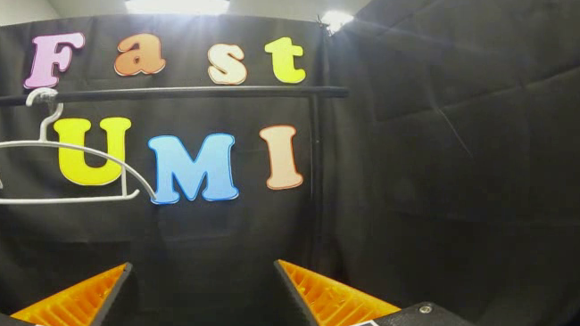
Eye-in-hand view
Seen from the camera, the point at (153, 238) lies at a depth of 36.9 in.
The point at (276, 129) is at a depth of 46.3 in.
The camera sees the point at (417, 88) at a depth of 33.2 in.
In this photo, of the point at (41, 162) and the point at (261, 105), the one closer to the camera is the point at (41, 162).
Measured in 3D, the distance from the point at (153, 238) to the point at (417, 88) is 42.7 in.
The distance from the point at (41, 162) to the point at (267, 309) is 45.8 in.
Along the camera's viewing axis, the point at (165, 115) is 40.4 in out.
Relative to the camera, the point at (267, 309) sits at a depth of 43.7 in.
